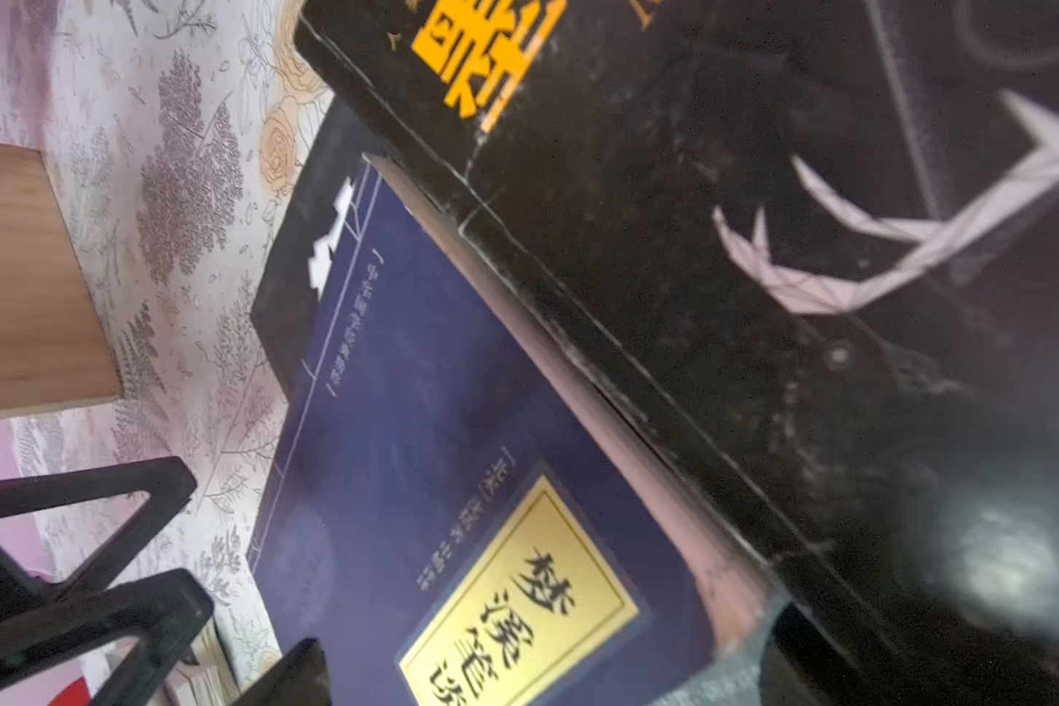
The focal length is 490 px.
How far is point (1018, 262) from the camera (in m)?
0.062
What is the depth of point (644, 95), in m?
0.083
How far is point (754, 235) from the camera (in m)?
0.077
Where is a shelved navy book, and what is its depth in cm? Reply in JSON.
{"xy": [463, 549], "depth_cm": 11.8}
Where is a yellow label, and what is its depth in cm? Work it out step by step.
Location: (536, 607)
Edges: (461, 579), (549, 686)
Size in the image = √((549 − 461)² + (686 − 579)²) = 139 px
Physical size ≈ 3.0 cm
Depth = focal length × physical size / size in the image = 490 × 3.0 / 139 = 10.6 cm
